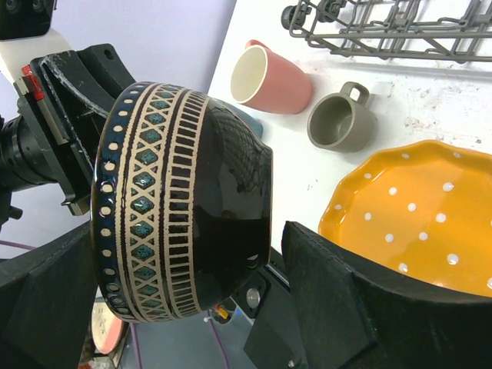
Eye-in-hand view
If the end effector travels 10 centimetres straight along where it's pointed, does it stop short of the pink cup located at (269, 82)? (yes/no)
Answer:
Yes
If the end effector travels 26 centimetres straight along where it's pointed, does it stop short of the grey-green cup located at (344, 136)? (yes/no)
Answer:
No
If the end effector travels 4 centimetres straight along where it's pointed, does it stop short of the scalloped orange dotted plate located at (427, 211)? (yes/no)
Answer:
Yes
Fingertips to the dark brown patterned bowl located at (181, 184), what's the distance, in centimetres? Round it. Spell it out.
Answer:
Four centimetres
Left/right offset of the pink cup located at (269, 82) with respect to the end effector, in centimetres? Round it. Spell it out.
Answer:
Nine centimetres right
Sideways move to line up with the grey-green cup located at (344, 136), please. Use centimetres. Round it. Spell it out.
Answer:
Sixteen centimetres right
